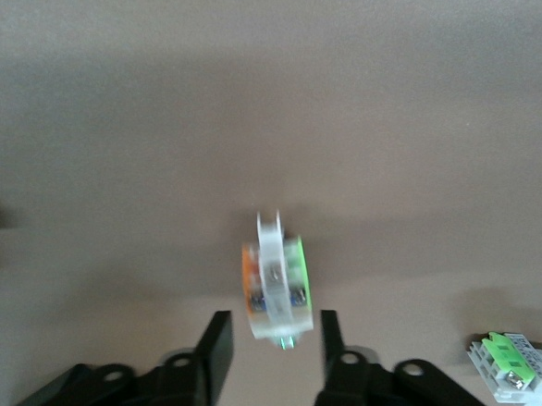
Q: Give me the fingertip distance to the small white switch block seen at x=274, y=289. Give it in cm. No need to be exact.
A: around 2 centimetres
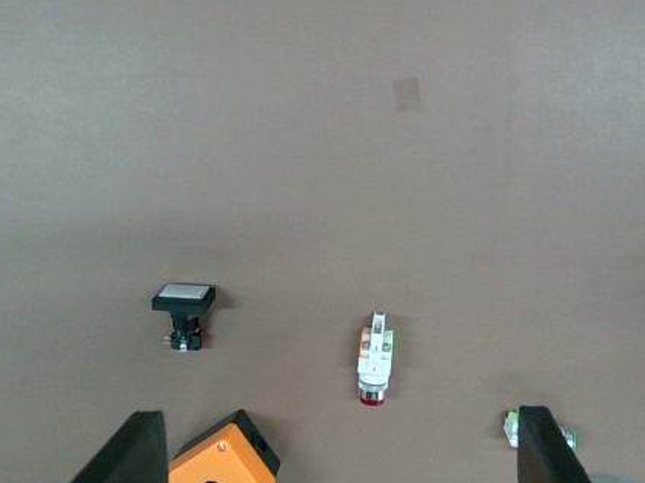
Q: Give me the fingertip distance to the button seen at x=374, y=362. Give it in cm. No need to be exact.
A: around 39 centimetres
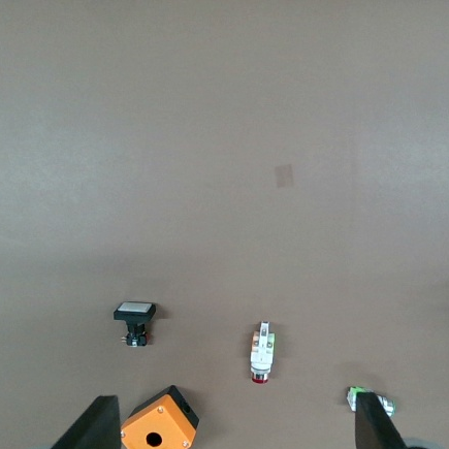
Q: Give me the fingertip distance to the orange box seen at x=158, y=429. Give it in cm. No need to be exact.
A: around 43 centimetres
